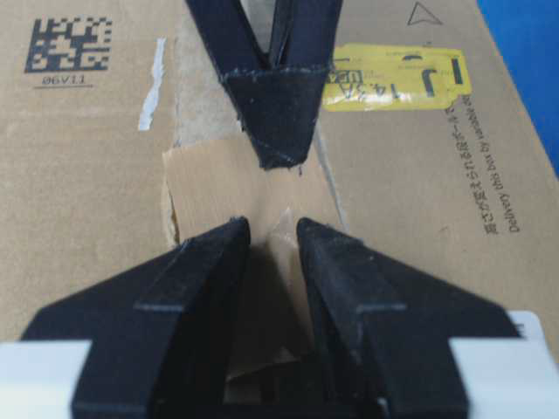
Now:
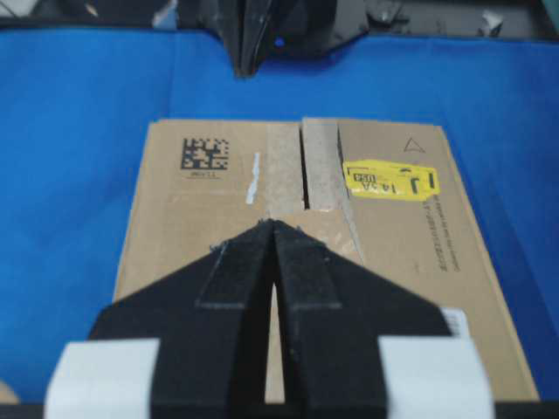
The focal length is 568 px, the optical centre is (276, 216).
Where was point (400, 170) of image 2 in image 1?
[403, 58]
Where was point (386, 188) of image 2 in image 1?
[381, 92]
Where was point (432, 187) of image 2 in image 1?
[459, 82]
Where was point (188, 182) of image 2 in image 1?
[36, 96]
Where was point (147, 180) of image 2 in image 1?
out of view
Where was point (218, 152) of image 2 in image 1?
[93, 40]
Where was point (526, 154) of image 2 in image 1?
out of view
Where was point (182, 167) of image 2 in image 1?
[29, 69]
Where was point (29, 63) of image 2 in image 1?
out of view
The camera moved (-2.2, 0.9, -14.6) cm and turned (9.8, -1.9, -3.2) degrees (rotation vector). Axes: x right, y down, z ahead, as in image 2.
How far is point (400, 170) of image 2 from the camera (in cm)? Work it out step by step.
In image 1: (403, 58)
Lens distortion: small
Corrected for the turn = (403, 58) rotated by (-9.8, 1.9, 3.2) degrees = (424, 166)
Shift in x = 424 - 400 = 24 px
Pixels from centre = 424 - 276 = 148 px
Depth = (focal length * move right - pixels from centre * move ahead) / shift = (568 * (-2.2) - 148 * (-14.6)) / 24 = (-1249.6 - (-2160.8)) / 24 = 911.2 / 24 = 38.0 cm
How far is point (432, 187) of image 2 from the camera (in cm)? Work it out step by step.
In image 1: (459, 82)
Lens distortion: small
Corrected for the turn = (459, 82) rotated by (-9.8, 1.9, 3.2) degrees = (480, 191)
Shift in x = 480 - 432 = 48 px
Pixels from centre = 480 - 276 = 204 px
Depth = (focal length * move right - pixels from centre * move ahead) / shift = (568 * (-2.2) - 204 * (-14.6)) / 48 = (-1249.6 - (-2978.4)) / 48 = 1728.8 / 48 = 36.0 cm
